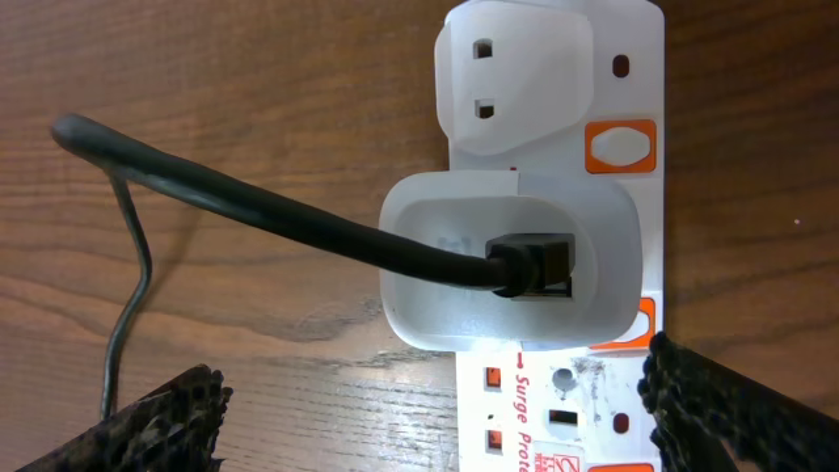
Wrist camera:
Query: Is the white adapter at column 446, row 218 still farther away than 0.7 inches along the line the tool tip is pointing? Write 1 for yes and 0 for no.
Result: 1
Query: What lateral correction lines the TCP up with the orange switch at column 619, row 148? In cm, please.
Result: right by 6.0 centimeters
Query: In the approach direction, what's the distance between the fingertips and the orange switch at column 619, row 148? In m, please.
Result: 0.054 meters
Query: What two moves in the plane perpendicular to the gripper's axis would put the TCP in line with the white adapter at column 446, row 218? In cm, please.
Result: right by 0.8 centimeters, up by 3.0 centimeters
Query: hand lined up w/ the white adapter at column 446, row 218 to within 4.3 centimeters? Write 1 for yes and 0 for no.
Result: 1
